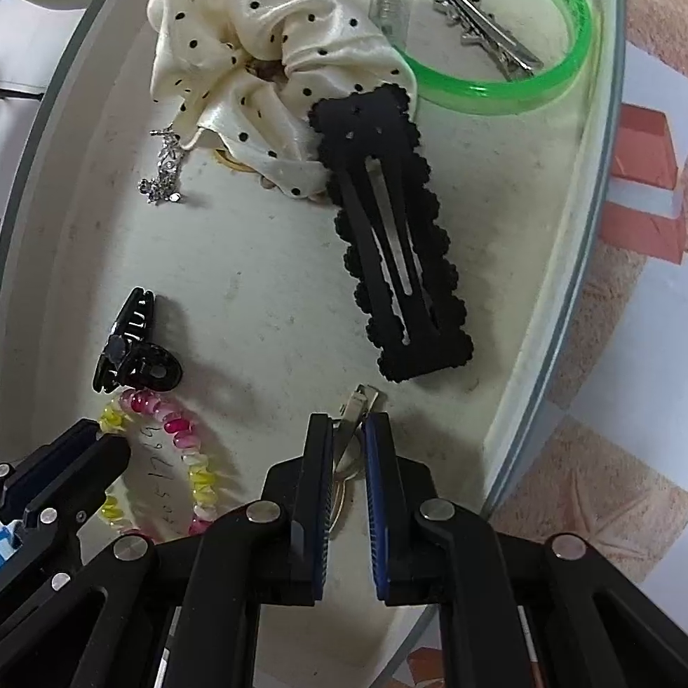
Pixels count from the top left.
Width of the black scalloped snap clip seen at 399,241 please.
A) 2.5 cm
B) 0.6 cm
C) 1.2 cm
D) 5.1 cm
A
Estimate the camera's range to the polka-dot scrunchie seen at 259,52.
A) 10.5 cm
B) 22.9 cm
A
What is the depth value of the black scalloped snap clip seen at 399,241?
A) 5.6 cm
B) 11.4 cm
B
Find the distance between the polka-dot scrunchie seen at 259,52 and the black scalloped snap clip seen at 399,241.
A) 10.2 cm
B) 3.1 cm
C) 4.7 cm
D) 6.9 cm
D
